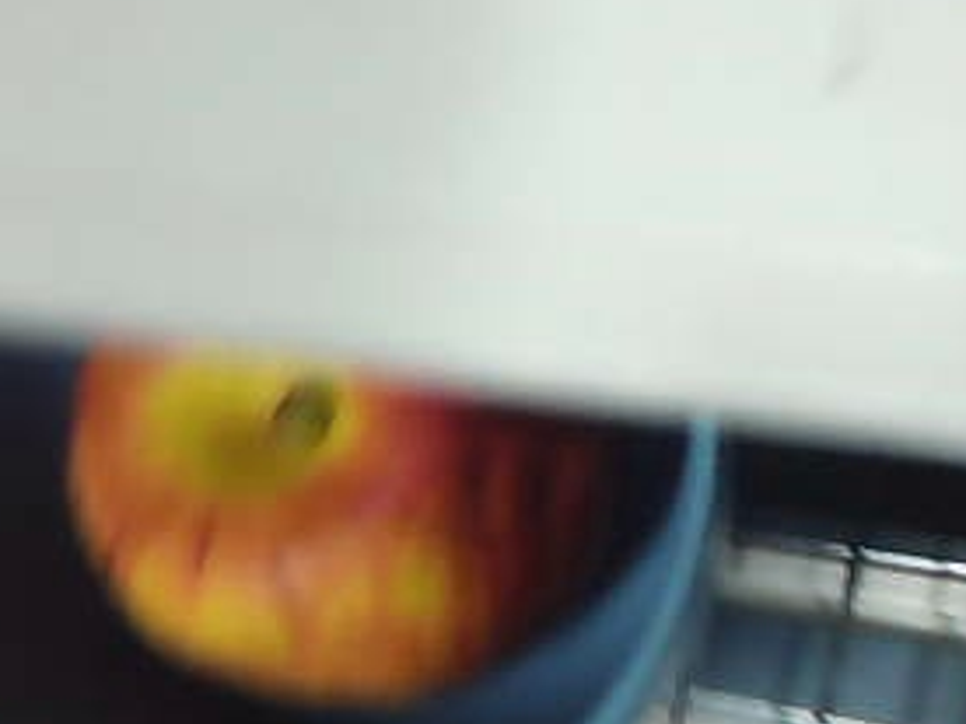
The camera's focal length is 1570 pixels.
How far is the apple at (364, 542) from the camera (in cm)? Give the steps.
True size: about 6.9 cm
Opposite edges: (67, 489), (570, 580)
Size in the image = sqrt((570 - 67)^2 + (580 - 489)^2) = 511 px
Distance = focal length * true size / size in the image = 1570 * 6.9 / 511 = 21.2 cm
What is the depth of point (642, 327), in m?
0.117
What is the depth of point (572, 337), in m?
0.119
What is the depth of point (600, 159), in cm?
12.0
